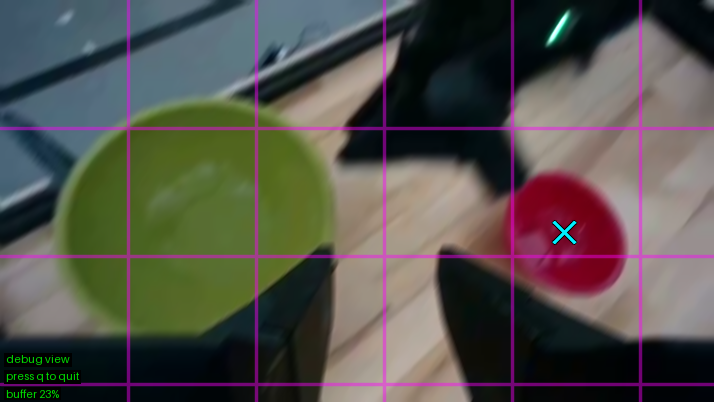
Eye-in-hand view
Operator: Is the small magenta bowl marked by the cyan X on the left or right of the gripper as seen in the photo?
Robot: Right.
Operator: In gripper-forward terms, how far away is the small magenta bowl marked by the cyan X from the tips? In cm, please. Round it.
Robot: 24 cm.
